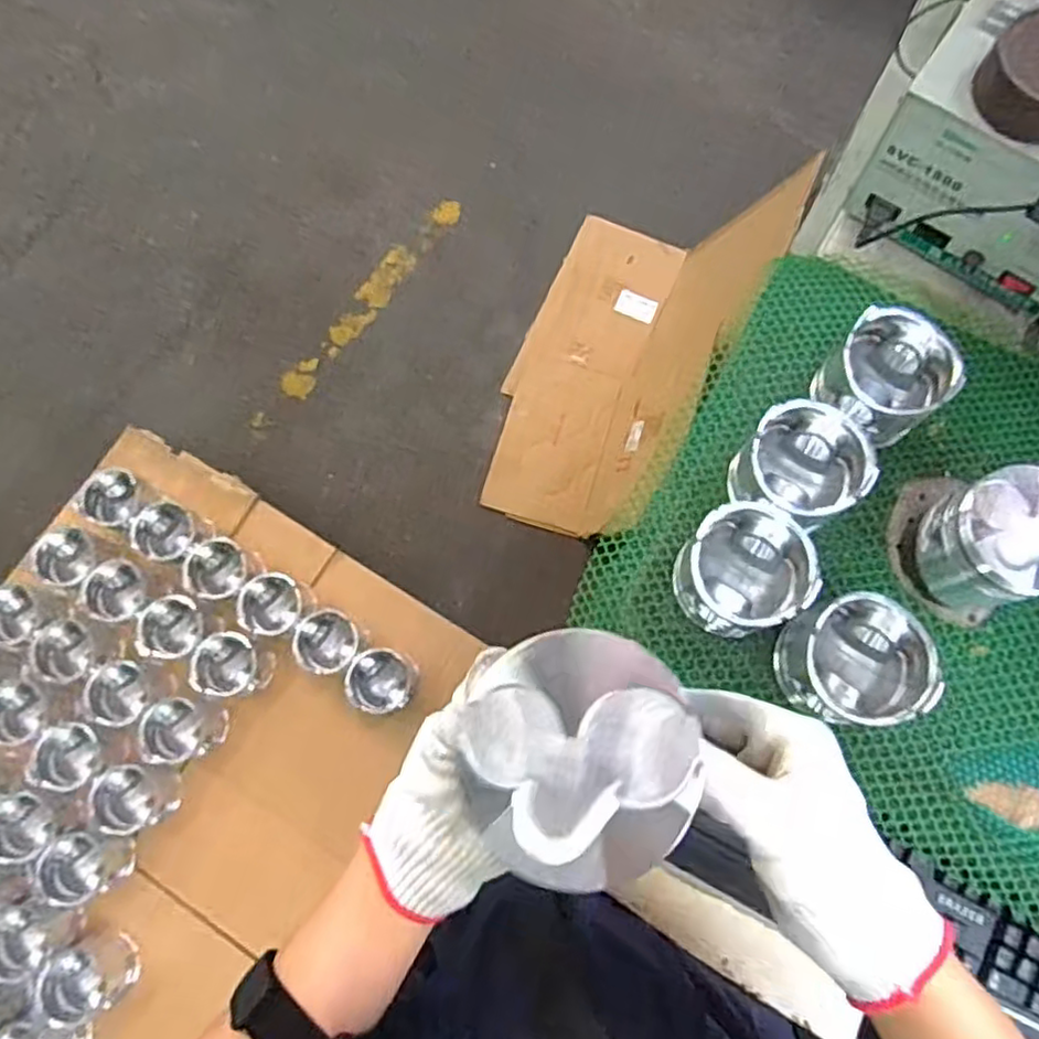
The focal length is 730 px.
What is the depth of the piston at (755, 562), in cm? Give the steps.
Edge pixels: (671, 571), (820, 571)
Real size ≈ 11.4 cm
Apparent size = 820 - 671 = 149 px
Depth = focal length × real size / apparent size = 730 × 11.4 / 149 = 55.9 cm
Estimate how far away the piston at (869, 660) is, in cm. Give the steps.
Edge pixels: (772, 660), (940, 660)
Real size ≈ 12.5 cm
Apparent size = 940 - 772 = 168 px
Depth = focal length × real size / apparent size = 730 × 12.5 / 168 = 54.3 cm
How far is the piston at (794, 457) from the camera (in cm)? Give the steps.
Edge pixels: (747, 440), (872, 490)
Real size ≈ 10.7 cm
Apparent size = √((872 - 747)² + (490 - 440)²) = 135 px
Depth = focal length × real size / apparent size = 730 × 10.7 / 135 = 57.9 cm
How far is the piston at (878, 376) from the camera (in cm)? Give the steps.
Edge pixels: (938, 326), (859, 428)
Real size ≈ 10.7 cm
Apparent size = √((938 - 859)² + (428 - 326)²) = 129 px
Depth = focal length × real size / apparent size = 730 × 10.7 / 129 = 60.6 cm
